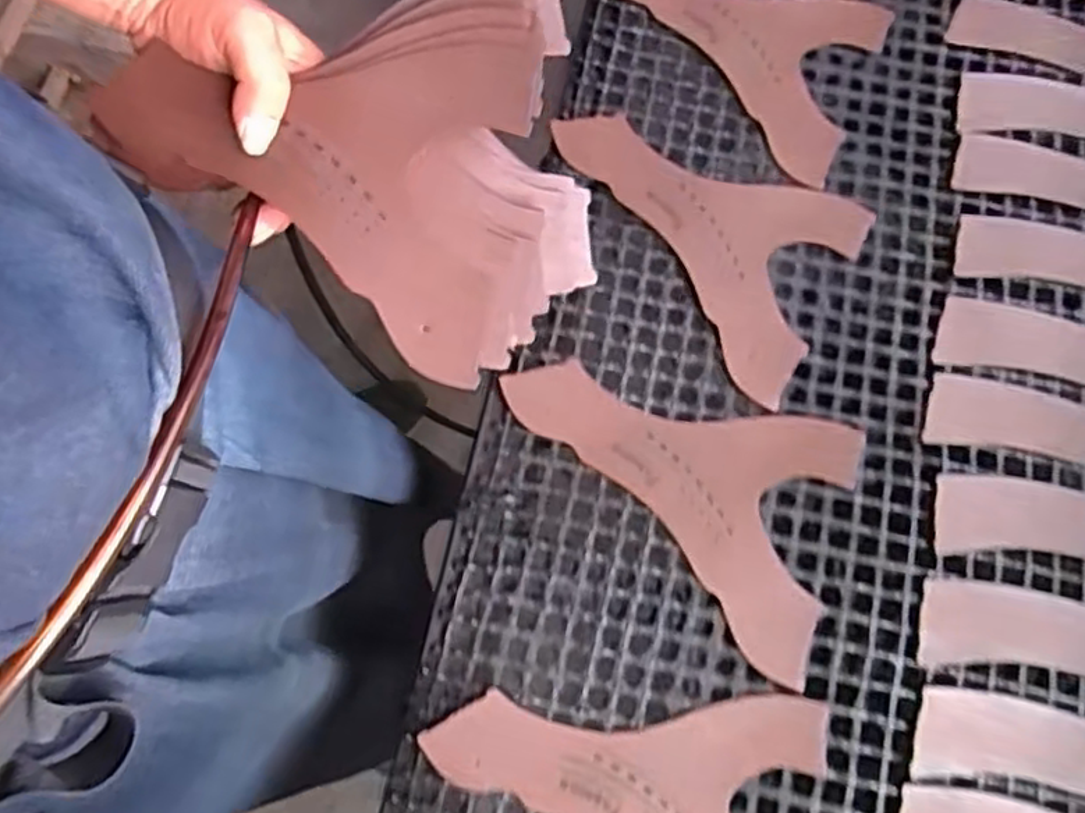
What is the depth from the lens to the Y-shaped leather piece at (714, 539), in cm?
54.1
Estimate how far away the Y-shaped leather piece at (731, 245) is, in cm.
59.5
